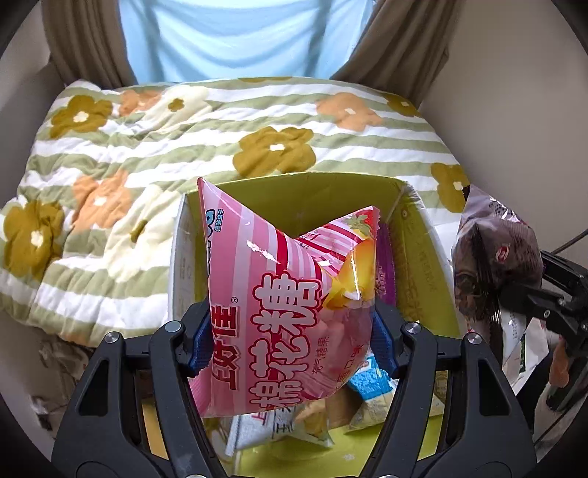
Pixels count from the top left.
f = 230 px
how far away is the open green box at column 331, row 191 from the pink marshmallow bag at column 279, row 294
Answer in cm. Answer in JSON. -> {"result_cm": 17.8}
The open green box at column 331, row 191 is how far from the camera? Answer in cm. Answer in JSON. -> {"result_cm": 24.2}
From the camera, how far is the flowered quilt at column 184, row 147? Answer in cm. Answer in JSON. -> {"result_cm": 63.2}
depth from camera for the pink marshmallow bag at column 279, row 294
Answer in cm. Answer in JSON. -> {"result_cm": 8.2}
If I'm looking through this camera, how far away is the point at column 304, row 119? Answer in cm. Answer in JSON. -> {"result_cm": 77.2}
what is distance between the point at column 156, row 242 and the flowered quilt at column 184, row 147
Answer in cm. Answer in JSON. -> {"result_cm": 33.5}
